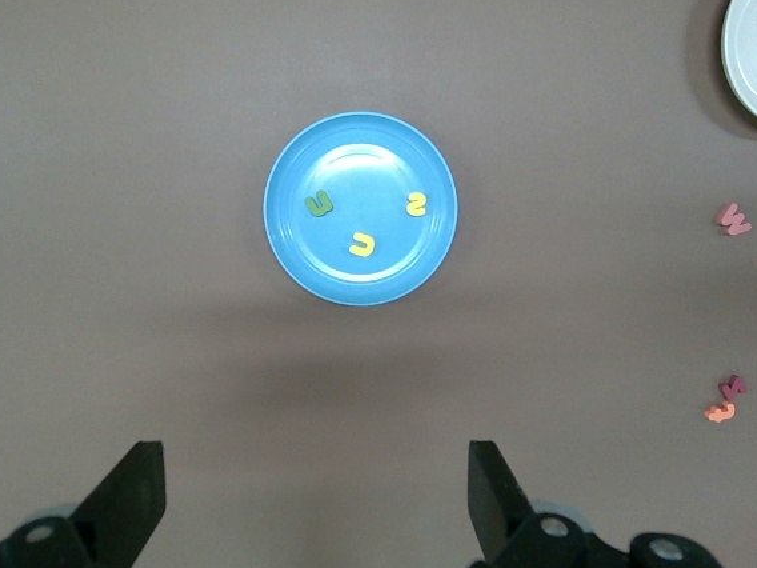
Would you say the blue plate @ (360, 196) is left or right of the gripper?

Right.

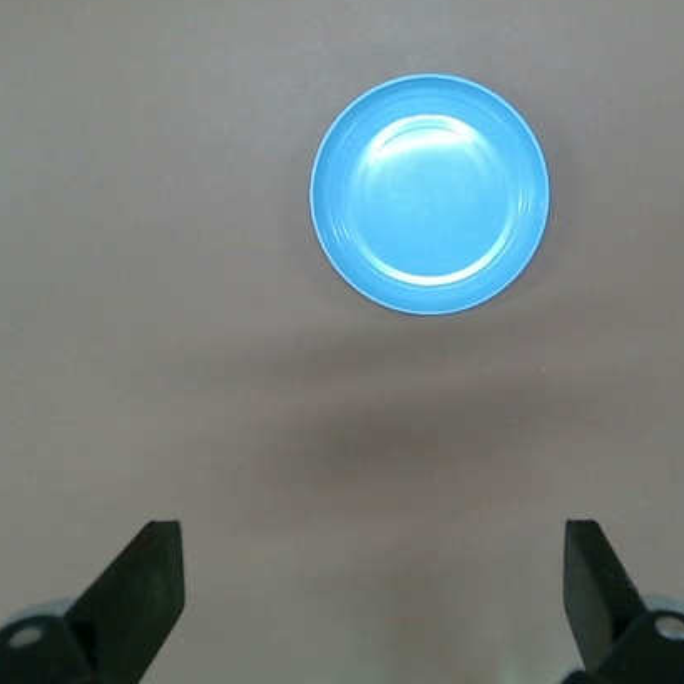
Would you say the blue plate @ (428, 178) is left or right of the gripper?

Right.

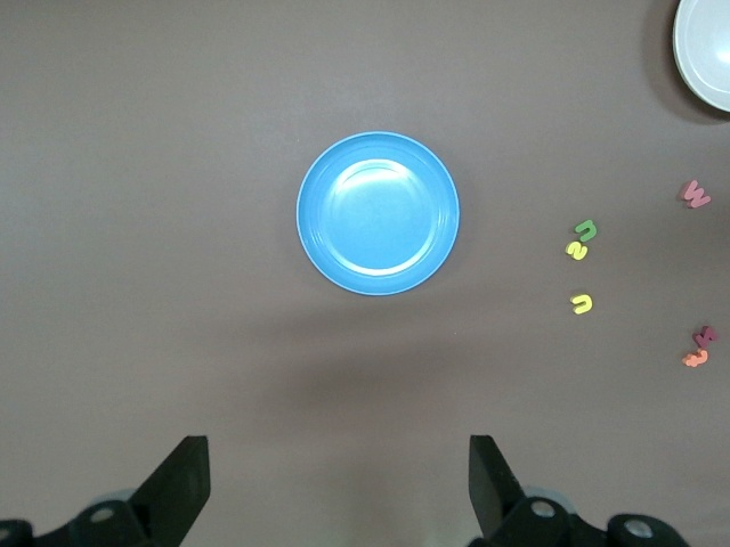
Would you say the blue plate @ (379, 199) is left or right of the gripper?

Right.

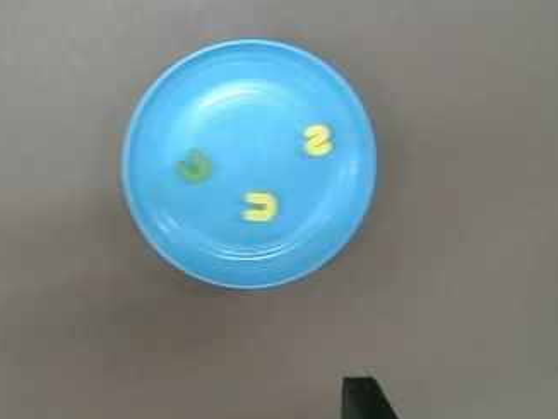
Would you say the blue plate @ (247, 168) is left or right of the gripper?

Right.

